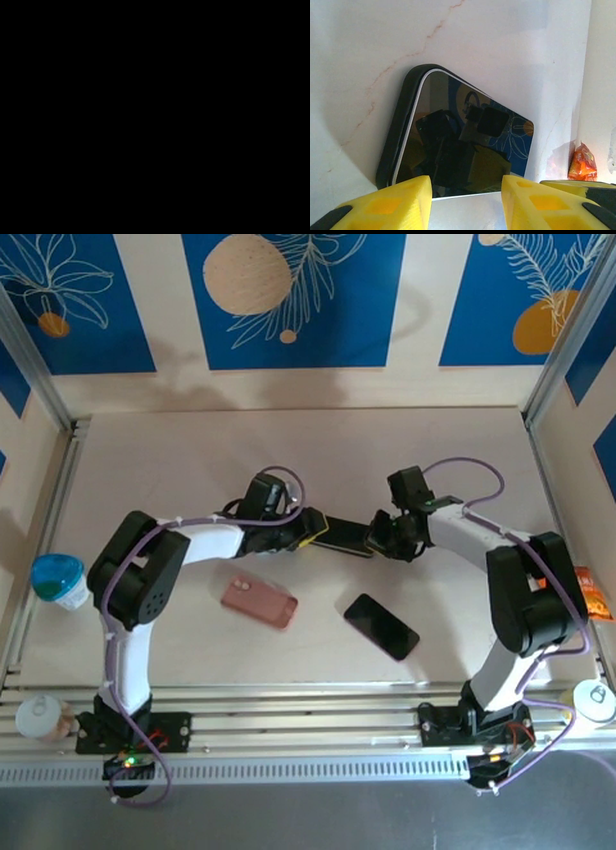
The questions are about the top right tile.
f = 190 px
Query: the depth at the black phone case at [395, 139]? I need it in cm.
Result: It's 9.0cm away.
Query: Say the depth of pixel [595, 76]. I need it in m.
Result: I'd say 0.516m.
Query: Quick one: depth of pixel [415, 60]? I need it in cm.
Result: Estimated at 10.4cm.
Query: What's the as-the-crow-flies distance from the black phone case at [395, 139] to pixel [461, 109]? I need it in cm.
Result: About 4.4cm apart.
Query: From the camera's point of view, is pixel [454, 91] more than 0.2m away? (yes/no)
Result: no
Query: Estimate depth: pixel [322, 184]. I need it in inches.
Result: It's about 3.0in away.
